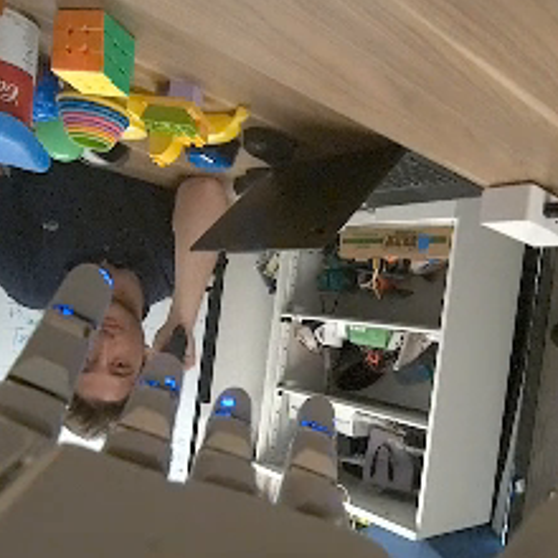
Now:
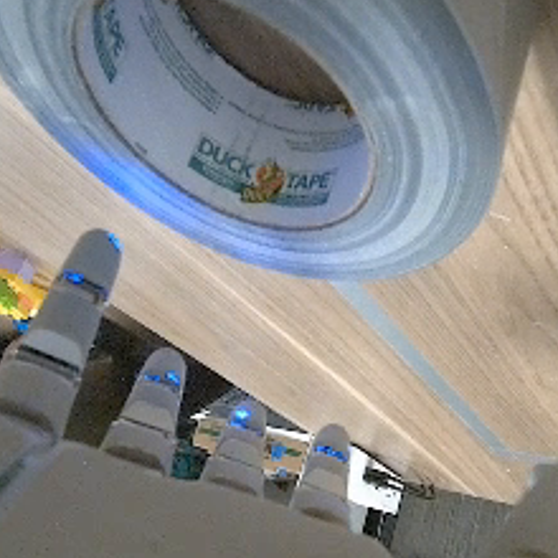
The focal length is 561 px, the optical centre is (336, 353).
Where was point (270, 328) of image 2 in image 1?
[458, 56]
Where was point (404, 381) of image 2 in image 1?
out of view
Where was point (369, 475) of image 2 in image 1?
[549, 209]
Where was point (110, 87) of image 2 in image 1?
out of view
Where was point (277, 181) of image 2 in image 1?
out of view
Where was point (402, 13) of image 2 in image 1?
out of view
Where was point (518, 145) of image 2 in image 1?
out of view
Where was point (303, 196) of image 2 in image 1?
out of view
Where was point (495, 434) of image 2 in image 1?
out of view
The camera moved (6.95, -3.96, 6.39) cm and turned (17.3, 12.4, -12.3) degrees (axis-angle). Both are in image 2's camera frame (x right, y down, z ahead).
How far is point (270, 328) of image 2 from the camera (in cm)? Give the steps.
In image 1: (458, 56)
Lens distortion: small, but non-square pixels can throw off triangulation
Depth ≈ 40.7 cm
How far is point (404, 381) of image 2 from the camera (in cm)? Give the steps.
In image 1: out of view, so can't triangulate
Depth ≈ 41.5 cm
